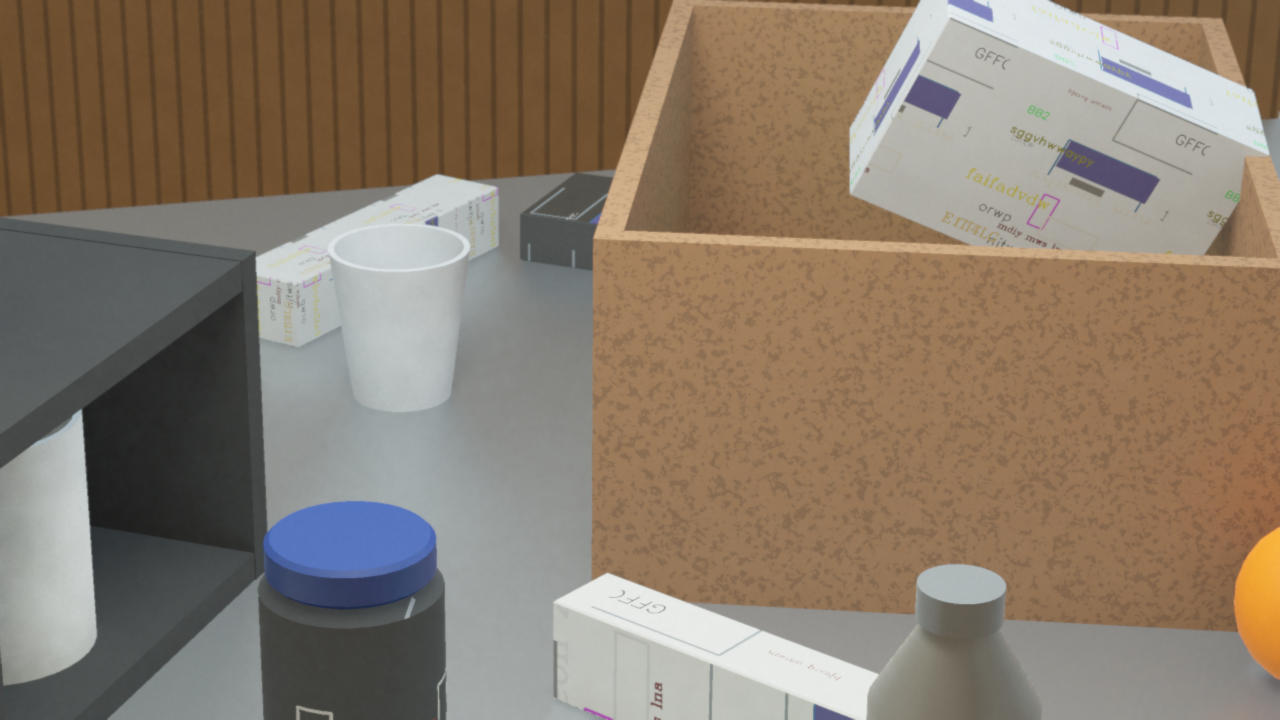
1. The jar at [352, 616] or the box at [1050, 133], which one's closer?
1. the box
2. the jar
2
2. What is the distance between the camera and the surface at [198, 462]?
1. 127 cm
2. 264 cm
1
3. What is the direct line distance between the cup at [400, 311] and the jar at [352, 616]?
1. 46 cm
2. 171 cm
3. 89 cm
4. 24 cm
1
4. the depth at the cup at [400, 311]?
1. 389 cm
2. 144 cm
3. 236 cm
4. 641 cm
2
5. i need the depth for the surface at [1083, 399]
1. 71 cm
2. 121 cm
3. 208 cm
2
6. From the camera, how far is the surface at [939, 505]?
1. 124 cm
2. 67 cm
1
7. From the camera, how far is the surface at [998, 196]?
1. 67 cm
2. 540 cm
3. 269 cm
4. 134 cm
4
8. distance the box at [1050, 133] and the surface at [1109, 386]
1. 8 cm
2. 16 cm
2
